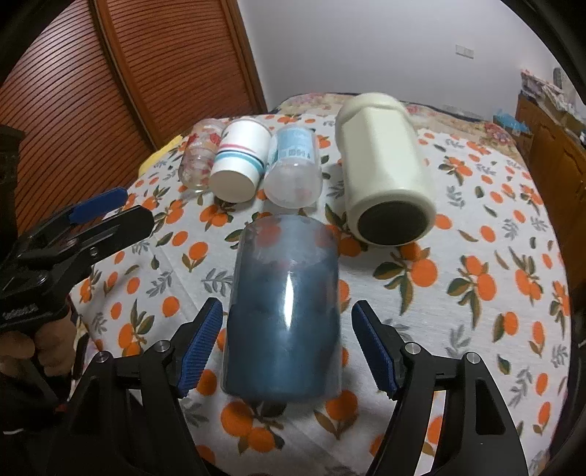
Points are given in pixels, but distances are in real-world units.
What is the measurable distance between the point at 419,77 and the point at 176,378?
7.400 feet

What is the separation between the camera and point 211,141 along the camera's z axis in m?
0.266

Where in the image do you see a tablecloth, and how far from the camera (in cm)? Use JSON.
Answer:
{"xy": [475, 292], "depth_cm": 13.4}

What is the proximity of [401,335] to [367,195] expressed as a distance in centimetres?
10.0

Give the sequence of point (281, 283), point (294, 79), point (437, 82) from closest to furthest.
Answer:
point (281, 283), point (437, 82), point (294, 79)

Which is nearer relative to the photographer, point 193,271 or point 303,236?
point 303,236

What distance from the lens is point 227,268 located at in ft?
0.646

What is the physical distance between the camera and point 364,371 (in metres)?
0.126

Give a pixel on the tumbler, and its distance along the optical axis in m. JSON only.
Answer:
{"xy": [284, 311], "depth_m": 0.101}

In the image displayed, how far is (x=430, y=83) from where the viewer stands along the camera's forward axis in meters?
1.283

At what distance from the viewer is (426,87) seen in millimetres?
1339

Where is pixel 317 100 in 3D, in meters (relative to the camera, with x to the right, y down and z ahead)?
(0.174, -0.806, 1.091)

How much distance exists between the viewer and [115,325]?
0.580 feet

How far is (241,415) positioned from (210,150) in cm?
28.1

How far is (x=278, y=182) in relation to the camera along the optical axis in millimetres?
202

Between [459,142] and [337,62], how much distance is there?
6.372 ft

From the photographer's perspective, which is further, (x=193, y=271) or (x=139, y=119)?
(x=139, y=119)

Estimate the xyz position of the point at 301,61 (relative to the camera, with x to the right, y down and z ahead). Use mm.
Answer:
(142, -1731, 1635)

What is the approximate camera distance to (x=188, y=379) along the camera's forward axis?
0.217 feet
